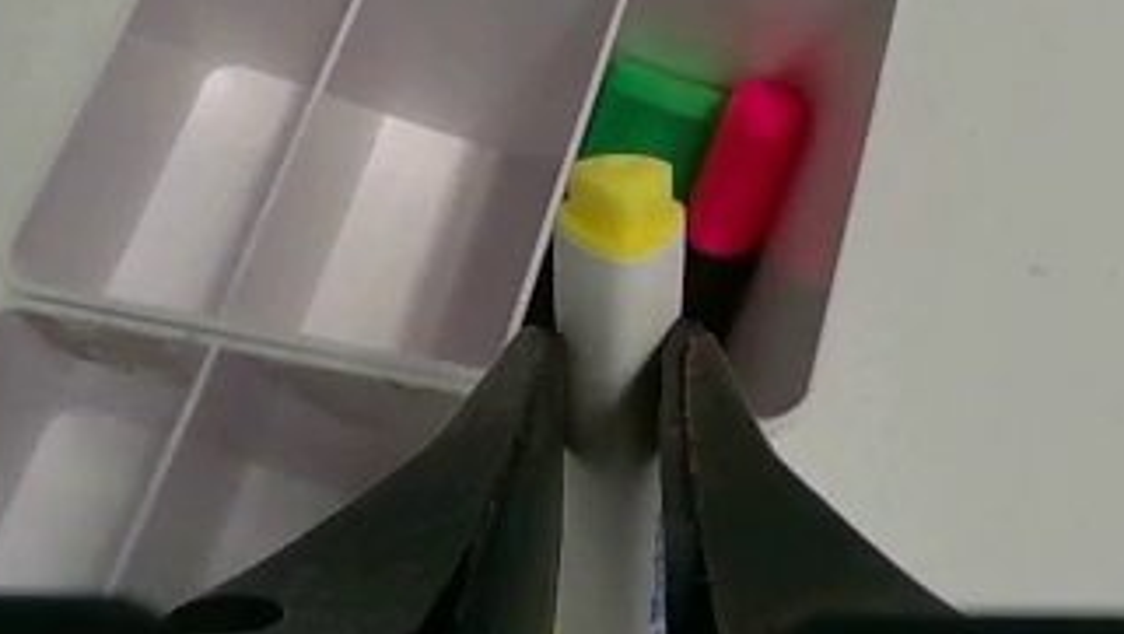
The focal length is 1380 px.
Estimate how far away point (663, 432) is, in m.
0.123
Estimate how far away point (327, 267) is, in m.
0.343
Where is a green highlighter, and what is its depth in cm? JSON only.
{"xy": [656, 113], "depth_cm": 29.6}
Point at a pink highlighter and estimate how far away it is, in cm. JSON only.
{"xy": [758, 148], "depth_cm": 28.0}
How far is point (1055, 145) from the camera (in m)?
0.404
